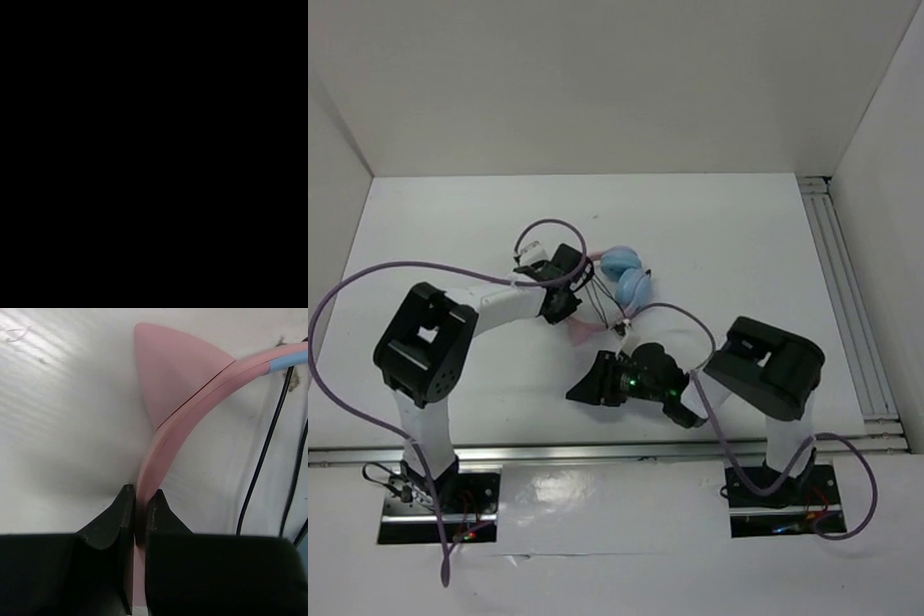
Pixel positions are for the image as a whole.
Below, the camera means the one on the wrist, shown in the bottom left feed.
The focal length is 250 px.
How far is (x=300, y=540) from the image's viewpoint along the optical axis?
19.5cm

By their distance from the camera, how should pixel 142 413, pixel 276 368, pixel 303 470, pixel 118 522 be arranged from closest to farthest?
1. pixel 118 522
2. pixel 276 368
3. pixel 142 413
4. pixel 303 470

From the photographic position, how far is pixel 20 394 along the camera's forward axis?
0.124 meters

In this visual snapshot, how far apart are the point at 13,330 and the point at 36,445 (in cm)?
5.5

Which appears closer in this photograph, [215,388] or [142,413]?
[215,388]

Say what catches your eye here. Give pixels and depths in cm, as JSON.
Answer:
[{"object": "cat ear", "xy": [170, 369], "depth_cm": 13.2}, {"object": "pink headband", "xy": [173, 430], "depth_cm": 11.9}]

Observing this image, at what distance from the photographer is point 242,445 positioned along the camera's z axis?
6.37 inches

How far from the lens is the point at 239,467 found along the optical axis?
166 mm

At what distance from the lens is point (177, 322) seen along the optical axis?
0.427 feet

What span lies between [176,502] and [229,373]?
85 millimetres

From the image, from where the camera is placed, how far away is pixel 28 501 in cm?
14.1

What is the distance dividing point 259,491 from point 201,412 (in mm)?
89

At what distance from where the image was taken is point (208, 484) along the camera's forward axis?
0.165 meters

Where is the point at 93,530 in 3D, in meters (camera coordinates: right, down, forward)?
(-0.019, 0.022, 0.080)

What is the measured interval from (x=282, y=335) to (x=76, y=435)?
0.131 metres

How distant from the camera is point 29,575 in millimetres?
31

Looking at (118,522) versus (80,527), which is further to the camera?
(80,527)

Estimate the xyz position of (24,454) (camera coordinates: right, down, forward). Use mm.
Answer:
(-69, -4, 133)
